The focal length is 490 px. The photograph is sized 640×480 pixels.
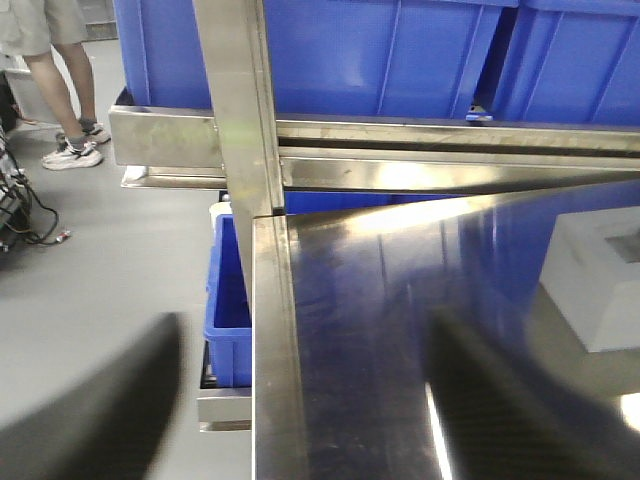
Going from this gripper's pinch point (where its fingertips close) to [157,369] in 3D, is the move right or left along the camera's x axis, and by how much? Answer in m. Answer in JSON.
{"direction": "left", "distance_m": 0.031}

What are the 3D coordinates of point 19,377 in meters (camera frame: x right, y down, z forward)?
(-0.773, 0.427, 1.328)

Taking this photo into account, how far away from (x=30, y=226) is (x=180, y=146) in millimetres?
1737

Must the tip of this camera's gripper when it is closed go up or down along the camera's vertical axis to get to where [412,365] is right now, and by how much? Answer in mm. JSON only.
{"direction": "down", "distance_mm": 94}

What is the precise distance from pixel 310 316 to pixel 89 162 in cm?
228.9

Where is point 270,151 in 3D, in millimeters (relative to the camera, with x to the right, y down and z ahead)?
(-44, -76, 564)

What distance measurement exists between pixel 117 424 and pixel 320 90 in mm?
575

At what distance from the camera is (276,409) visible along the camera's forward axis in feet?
1.260

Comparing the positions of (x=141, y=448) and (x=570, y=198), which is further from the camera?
(x=570, y=198)

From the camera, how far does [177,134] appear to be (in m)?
0.597

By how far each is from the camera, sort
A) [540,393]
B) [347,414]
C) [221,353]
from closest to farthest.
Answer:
[540,393]
[347,414]
[221,353]

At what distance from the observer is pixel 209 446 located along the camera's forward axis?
1281 mm

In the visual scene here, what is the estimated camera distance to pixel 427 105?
66.4cm

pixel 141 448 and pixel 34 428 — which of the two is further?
pixel 141 448

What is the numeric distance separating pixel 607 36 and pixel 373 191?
0.349 meters

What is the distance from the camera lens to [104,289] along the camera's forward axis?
1754 millimetres

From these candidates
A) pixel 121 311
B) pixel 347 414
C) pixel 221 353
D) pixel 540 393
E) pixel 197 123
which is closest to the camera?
pixel 540 393

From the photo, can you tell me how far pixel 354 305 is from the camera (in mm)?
473

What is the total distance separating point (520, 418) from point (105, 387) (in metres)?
0.084

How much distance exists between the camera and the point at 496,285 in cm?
48.7

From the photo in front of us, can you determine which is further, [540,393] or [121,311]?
[121,311]

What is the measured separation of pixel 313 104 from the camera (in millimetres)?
649

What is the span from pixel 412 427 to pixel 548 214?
33.2cm

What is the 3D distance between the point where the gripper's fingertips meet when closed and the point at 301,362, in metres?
0.313

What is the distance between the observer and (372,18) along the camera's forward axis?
0.590 metres

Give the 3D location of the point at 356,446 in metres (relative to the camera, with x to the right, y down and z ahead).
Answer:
(0.034, 0.165, 0.359)

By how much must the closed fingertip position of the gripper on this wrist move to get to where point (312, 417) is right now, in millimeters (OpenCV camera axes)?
(2, 122, 258)
